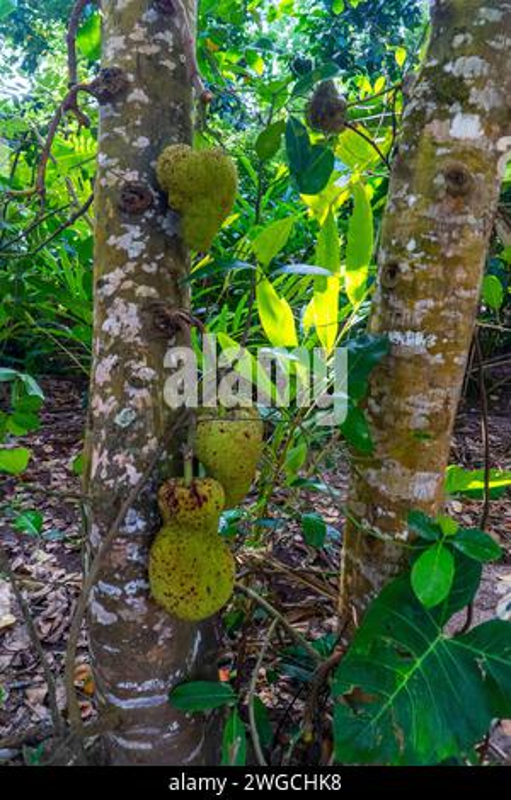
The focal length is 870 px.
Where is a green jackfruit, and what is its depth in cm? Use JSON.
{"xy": [191, 552], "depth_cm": 191.2}
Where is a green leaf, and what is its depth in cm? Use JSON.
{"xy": [358, 244], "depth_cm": 223.4}
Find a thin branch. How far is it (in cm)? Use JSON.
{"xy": [484, 433], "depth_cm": 225.2}
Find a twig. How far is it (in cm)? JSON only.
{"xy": [96, 572], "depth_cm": 186.7}
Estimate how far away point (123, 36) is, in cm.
199.7
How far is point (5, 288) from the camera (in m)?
2.761
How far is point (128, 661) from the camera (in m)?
1.997
